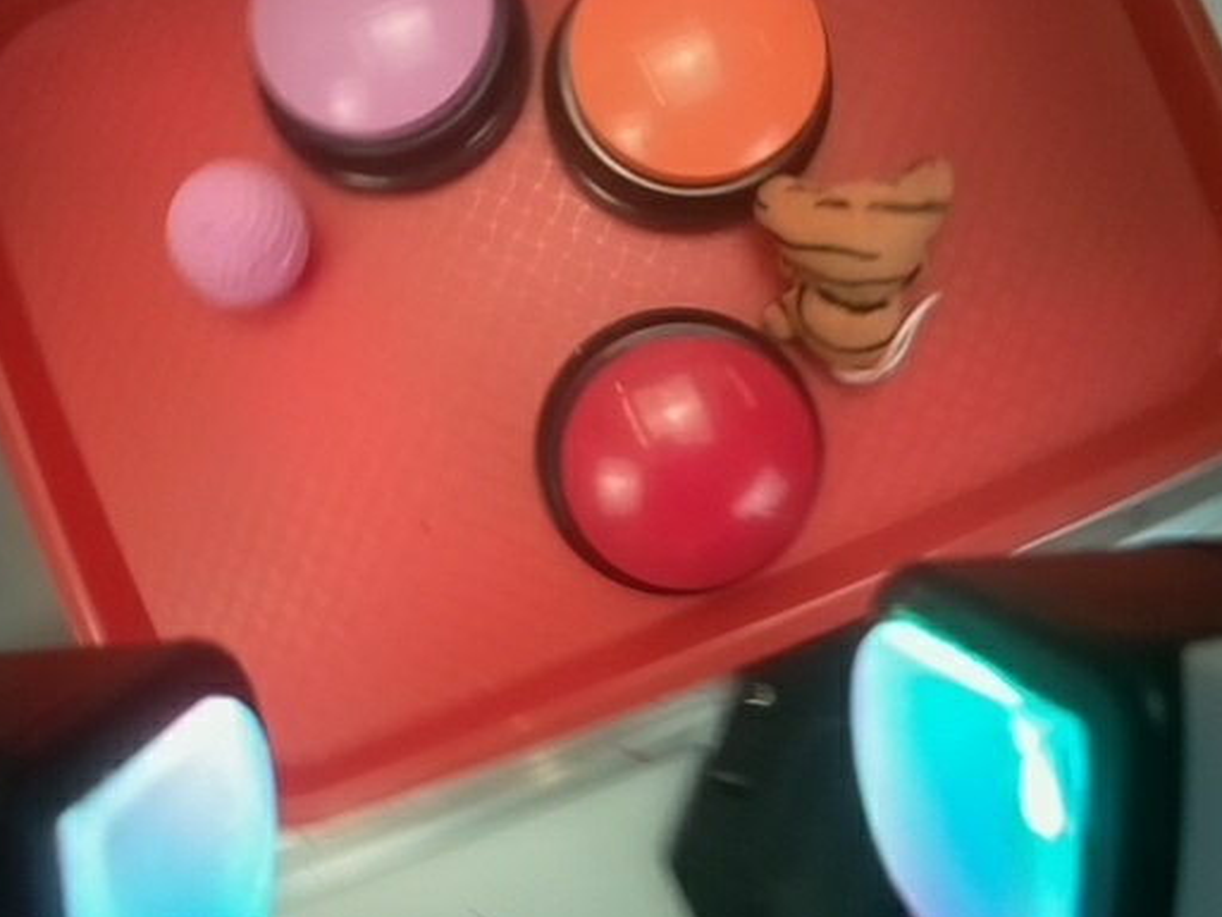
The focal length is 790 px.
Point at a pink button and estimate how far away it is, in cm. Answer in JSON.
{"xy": [683, 454], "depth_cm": 21.8}
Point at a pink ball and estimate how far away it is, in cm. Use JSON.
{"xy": [237, 228], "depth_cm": 21.8}
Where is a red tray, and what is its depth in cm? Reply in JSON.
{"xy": [294, 485], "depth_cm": 25.3}
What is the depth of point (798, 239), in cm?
21.2
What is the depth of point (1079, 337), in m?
0.247
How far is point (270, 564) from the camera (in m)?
0.253
